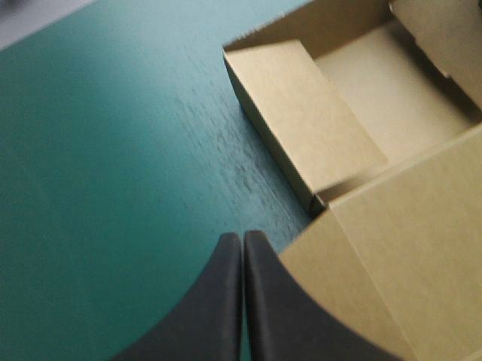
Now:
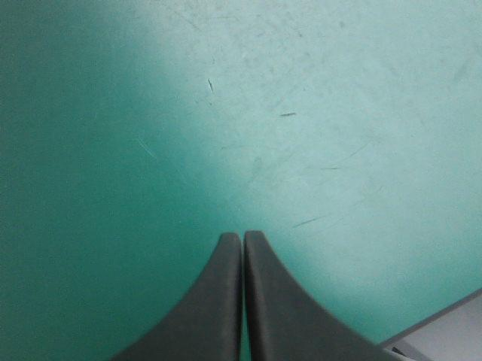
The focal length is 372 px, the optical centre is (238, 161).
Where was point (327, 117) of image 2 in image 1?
out of view
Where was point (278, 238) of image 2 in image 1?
out of view
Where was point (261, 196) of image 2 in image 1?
out of view
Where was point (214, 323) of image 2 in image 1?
on the gripper
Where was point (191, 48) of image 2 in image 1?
hidden
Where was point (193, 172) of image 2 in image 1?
out of view
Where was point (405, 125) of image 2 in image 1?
out of view
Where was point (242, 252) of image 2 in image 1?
on the gripper
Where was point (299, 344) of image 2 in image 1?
on the gripper
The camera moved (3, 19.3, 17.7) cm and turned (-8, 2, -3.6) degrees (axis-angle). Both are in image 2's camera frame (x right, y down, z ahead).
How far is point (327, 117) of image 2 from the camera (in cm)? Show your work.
In image 1: out of view, so can't triangulate
Depth by eye ≈ 21.1 cm
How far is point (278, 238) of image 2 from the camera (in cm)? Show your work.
In image 1: out of view, so can't triangulate
Depth by eye ≈ 19.9 cm
